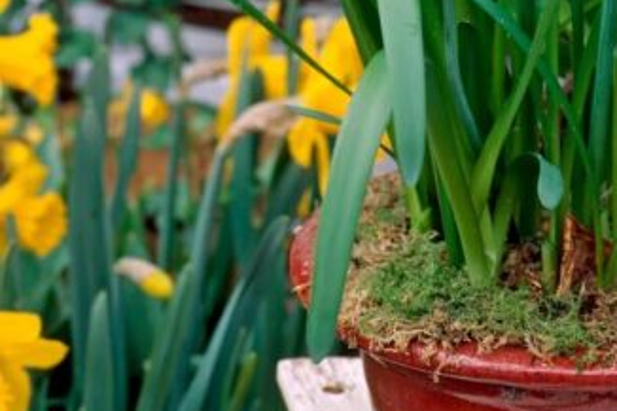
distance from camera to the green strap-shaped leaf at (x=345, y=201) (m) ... 1.50
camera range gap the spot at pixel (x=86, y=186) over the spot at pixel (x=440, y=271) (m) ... 0.46
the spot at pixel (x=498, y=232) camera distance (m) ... 1.73
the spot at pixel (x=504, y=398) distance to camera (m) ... 1.66
